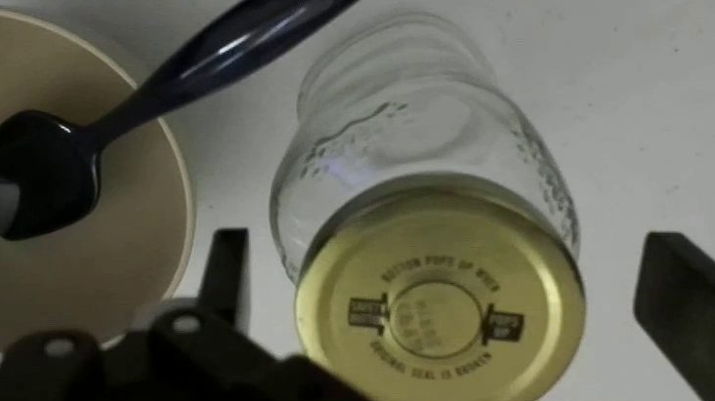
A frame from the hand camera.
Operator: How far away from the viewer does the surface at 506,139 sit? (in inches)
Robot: Estimated at 7.3 inches.
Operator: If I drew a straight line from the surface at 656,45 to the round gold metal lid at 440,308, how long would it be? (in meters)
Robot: The distance is about 0.205 meters.
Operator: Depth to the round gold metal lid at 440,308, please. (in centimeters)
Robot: The round gold metal lid at 440,308 sits about 16.0 centimeters away.
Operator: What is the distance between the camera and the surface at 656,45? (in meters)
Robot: About 0.309 meters.
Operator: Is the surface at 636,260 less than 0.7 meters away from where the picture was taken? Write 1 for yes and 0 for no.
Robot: 1
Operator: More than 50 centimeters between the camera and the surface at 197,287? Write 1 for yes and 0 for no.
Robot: 0
